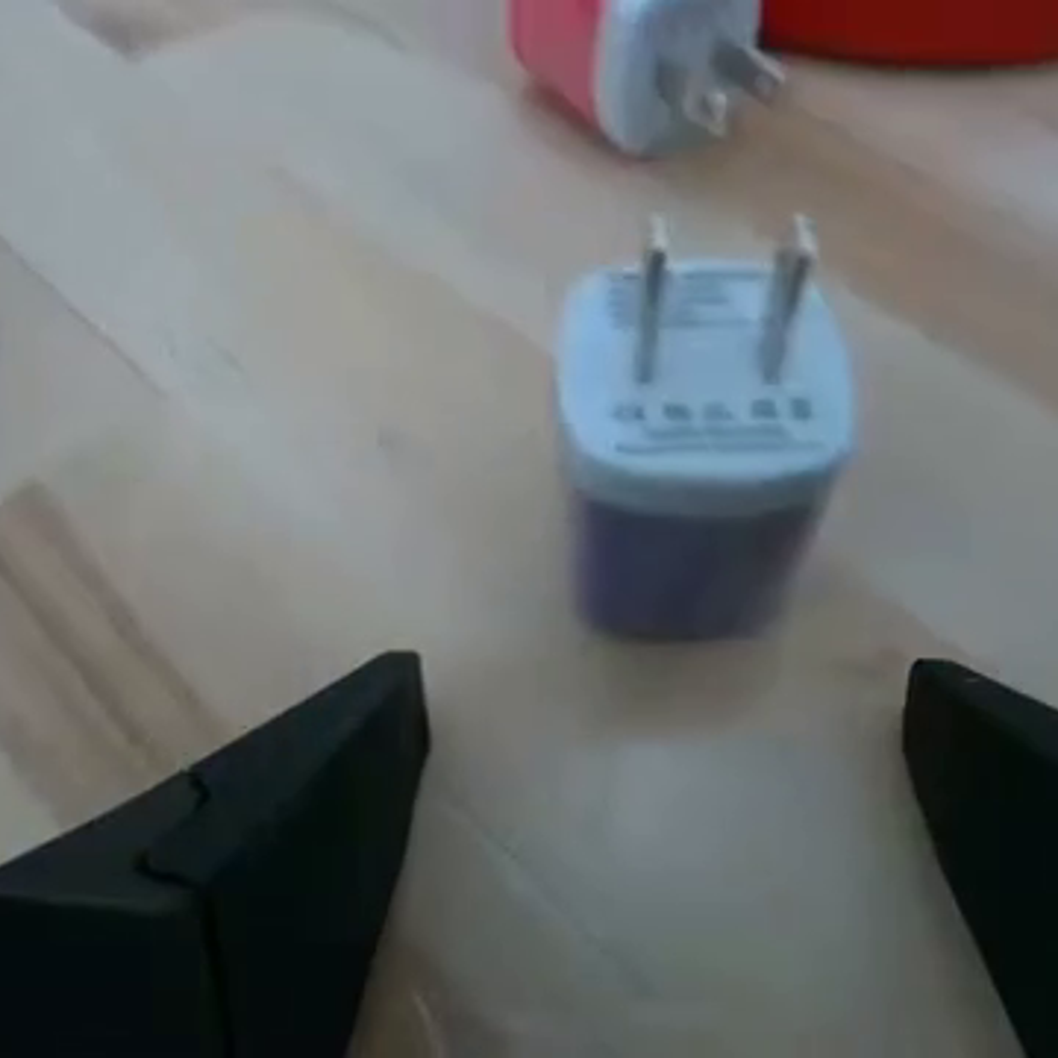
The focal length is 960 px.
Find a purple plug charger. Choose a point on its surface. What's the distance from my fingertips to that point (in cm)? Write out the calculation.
Where the fingertips would meet: at (671, 698), depth ~ 10.9 cm
Purple plug charger: at (700, 442), depth ~ 8.9 cm
Ahead = object depth - fingertip depth = 8.9 - 10.9 = -2.0 cm
Right of the fingertips ~ 0.1 cm
Down from the fingertips ~ -2.7 cm
Distance = sqrt(ahead**2 + right**2 + down**2) = sqrt((-2.0)**2 + 0.1**2 + (-2.7)**2) = 3.4 cm
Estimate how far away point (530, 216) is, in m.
0.16
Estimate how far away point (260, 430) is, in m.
0.13
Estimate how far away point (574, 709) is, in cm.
11.1
